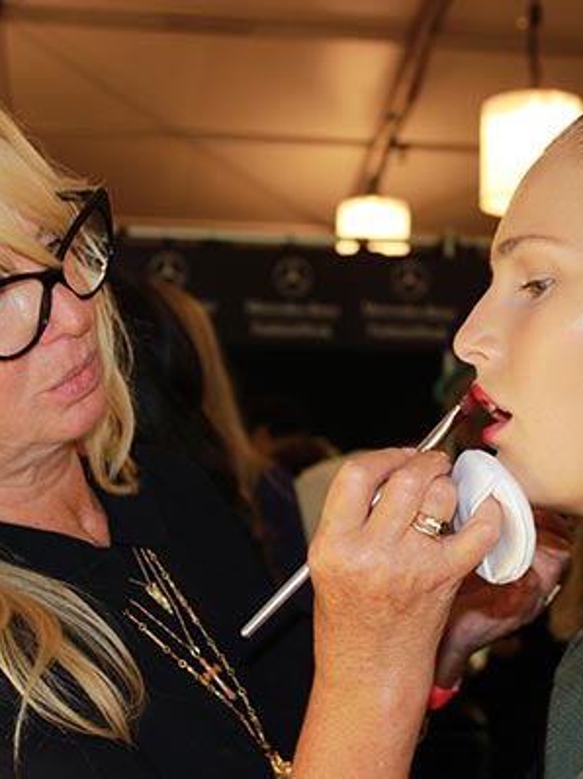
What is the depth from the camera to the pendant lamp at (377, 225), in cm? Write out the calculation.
Edge pixels: (334, 224), (411, 224)
Physical size parallel to the image plane ≈ 31.0 cm
Apparent size = 411 - 334 = 77 px
Focal length ≈ 1440 px
Depth = focal length * physical size / apparent size = 1440 * 31.0 / 77 = 579.7 cm
